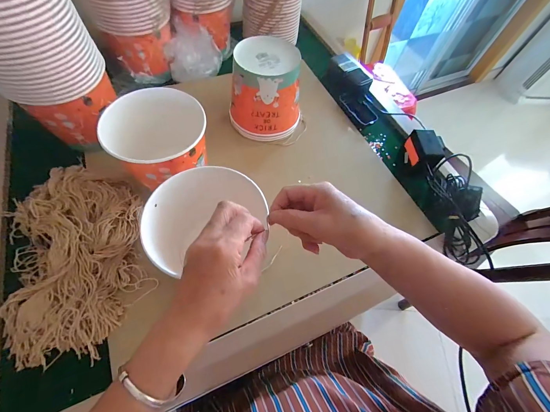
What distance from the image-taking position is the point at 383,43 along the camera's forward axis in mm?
1124

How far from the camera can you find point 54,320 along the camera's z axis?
13.64 inches

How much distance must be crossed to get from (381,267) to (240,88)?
407 millimetres

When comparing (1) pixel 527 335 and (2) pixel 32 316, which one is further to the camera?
(2) pixel 32 316

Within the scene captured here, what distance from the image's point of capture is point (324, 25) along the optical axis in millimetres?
1182

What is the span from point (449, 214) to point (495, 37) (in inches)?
91.51

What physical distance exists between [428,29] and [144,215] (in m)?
1.884

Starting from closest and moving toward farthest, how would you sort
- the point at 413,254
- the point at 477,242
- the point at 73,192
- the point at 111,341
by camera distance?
the point at 413,254 < the point at 111,341 < the point at 73,192 < the point at 477,242

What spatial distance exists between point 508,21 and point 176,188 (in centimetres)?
267.1

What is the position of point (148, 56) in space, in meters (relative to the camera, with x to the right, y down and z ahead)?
(-0.292, -0.344, 0.575)

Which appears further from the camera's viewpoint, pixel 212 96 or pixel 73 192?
pixel 212 96

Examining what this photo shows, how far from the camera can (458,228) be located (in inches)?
18.81

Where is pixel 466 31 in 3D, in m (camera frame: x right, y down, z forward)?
(1.273, -1.161, 1.665)

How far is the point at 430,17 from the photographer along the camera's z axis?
1387 millimetres

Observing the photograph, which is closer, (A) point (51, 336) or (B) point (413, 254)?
(B) point (413, 254)

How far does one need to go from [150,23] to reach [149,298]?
0.551 m

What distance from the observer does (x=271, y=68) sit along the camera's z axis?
47.5 cm

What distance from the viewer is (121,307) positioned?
0.382m

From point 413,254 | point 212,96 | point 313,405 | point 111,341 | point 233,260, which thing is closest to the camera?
point 233,260

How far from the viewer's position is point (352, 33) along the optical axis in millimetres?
1120

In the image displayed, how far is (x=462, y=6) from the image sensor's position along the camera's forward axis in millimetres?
1503

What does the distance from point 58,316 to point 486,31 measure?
2712 millimetres

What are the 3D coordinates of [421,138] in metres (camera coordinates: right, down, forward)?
(0.304, -0.139, 0.519)
